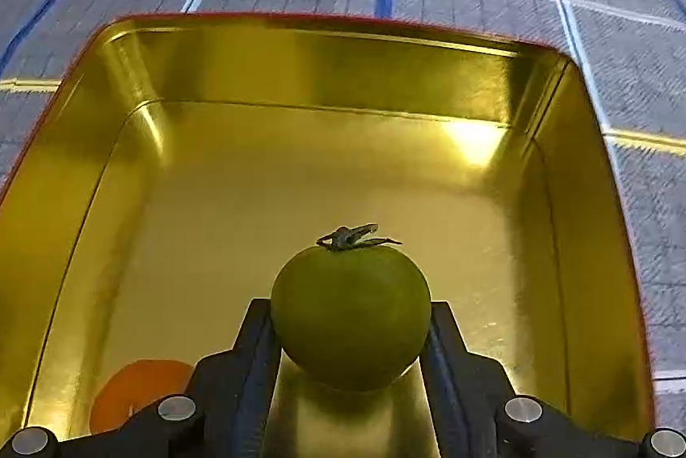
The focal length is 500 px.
Which half of the photo would a careless crop have to discard to lose the part of the open gold tin located at x=604, y=204, right or left? right
Suppose the image is cut down the middle and the two halves trade places. Would the part of the open gold tin located at x=604, y=204 then sit in the left-hand half? yes
